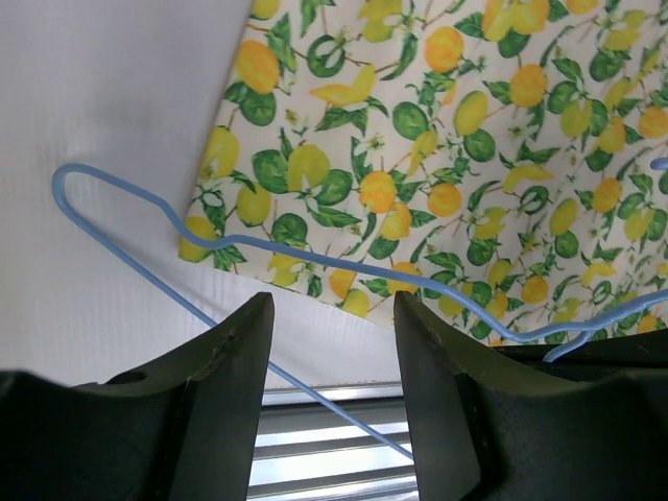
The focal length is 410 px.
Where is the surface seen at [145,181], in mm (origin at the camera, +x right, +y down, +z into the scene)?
(-89, -34, 188)

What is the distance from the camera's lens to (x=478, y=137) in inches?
9.23

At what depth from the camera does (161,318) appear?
20.9 centimetres

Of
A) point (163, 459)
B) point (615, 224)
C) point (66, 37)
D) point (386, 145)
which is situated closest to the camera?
point (163, 459)

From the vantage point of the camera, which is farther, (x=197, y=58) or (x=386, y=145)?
(x=386, y=145)

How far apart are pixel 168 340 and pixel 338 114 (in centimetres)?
14.7

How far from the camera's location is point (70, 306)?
0.636ft

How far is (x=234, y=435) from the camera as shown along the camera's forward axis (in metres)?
0.098

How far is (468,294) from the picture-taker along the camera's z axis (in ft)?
0.867

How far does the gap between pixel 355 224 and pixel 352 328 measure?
64 millimetres

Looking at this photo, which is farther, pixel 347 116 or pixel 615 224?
pixel 615 224

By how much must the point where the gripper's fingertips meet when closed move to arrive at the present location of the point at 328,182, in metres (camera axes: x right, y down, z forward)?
(-0.003, -0.055, 0.065)

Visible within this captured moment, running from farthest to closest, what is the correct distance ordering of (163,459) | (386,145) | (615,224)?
(615,224)
(386,145)
(163,459)

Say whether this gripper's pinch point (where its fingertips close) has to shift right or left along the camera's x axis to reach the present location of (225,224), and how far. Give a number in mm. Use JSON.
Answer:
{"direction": "left", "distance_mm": 53}

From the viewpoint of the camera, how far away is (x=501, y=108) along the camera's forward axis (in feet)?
0.759

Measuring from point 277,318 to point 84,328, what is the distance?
0.314 feet

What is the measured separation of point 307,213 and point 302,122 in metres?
0.046

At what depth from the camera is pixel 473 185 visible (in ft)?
0.799

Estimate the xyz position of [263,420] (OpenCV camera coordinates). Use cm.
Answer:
(-4.5, 10.1, 24.7)

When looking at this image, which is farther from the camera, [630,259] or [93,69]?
[630,259]

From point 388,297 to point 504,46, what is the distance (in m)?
0.153

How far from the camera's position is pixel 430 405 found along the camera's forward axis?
99 mm

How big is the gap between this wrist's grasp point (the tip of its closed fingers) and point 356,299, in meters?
0.090

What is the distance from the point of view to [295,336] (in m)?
0.236

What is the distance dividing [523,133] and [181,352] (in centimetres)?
22.8

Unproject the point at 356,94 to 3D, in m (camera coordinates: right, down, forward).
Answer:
(0.009, -0.080, 0.203)

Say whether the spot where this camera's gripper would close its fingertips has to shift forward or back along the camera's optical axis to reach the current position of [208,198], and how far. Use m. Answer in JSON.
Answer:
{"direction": "forward", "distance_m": 0.047}
